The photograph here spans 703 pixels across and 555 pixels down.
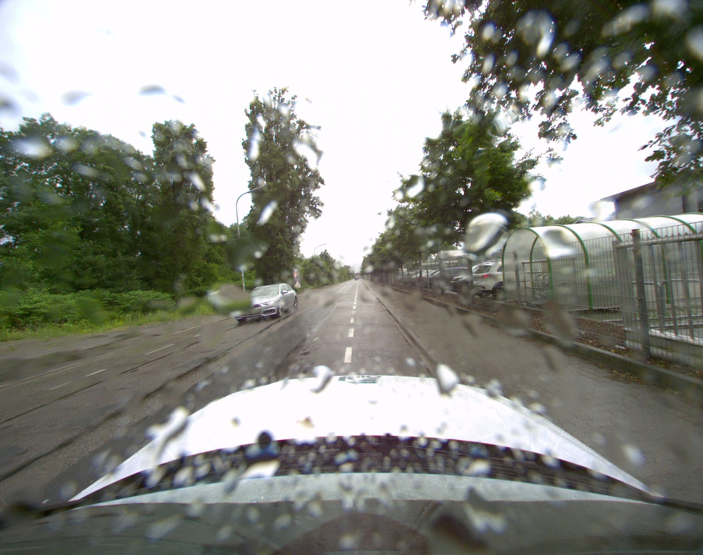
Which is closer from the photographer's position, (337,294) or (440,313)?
(440,313)

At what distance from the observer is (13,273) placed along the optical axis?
795 inches

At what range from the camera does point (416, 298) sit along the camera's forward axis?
14.1 m

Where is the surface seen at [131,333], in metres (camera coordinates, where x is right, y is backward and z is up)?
(-9.67, -11.33, -2.44)

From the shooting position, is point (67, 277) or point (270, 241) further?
point (270, 241)

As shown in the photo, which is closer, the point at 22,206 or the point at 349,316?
the point at 349,316

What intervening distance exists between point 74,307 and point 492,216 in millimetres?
29762

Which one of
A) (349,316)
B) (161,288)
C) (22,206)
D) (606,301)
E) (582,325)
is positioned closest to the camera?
(582,325)

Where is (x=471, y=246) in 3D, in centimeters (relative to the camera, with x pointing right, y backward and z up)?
(422, -967, 107)

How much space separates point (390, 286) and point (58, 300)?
89.9ft

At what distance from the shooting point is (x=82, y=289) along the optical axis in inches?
1161

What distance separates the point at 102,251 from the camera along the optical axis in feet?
96.3

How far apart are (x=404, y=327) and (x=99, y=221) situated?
124 feet

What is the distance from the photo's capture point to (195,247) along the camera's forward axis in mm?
36675

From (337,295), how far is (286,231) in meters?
15.7

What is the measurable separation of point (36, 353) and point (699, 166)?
1582cm

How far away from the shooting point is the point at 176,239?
3493cm

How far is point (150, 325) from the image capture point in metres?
14.1

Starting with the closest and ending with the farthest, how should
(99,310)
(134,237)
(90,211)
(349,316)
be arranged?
(349,316)
(99,310)
(90,211)
(134,237)

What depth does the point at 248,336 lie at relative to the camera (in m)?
10.6

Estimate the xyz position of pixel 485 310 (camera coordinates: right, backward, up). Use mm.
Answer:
(3664, -7485, -974)

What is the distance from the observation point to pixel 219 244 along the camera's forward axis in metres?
56.1

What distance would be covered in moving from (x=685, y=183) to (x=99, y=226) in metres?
42.0
